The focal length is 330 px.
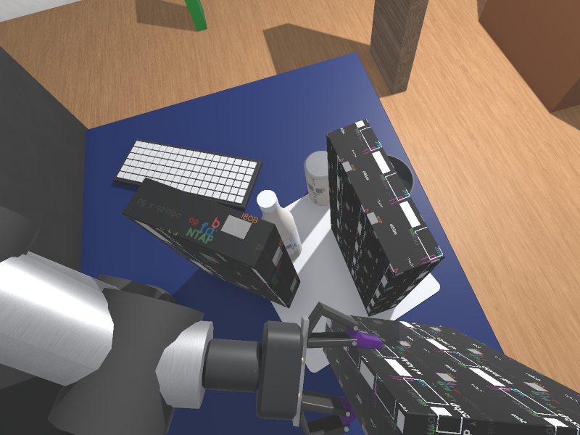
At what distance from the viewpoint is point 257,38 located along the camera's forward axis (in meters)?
2.071

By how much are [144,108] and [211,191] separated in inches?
58.48

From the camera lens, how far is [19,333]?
250mm

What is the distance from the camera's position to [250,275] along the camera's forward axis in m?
0.449

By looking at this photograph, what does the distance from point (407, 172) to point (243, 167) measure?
0.374 meters

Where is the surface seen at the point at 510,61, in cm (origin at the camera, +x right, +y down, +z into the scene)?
(116.0, -82.0, 173.3)

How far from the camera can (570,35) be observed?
1366 millimetres

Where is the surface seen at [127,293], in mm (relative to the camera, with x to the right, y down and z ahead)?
(-148, 69, 301)

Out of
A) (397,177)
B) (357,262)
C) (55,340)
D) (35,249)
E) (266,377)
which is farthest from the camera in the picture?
(35,249)

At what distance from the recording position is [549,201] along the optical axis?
55.22 inches

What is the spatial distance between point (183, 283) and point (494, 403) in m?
0.594

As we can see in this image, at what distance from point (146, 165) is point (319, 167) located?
1.514ft

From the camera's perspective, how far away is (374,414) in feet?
0.871

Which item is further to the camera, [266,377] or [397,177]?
[397,177]

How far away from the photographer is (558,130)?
1.533 meters

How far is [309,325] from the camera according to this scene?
333 millimetres

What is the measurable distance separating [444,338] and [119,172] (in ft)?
2.616

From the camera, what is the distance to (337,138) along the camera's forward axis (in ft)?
1.351

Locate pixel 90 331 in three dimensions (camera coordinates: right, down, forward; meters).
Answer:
(-0.167, 0.096, 0.277)

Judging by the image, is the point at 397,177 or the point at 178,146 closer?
the point at 397,177

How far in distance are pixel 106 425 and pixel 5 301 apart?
0.124 meters

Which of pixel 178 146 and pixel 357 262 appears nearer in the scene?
pixel 357 262

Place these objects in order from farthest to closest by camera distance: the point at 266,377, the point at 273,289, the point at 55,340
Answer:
the point at 273,289
the point at 266,377
the point at 55,340
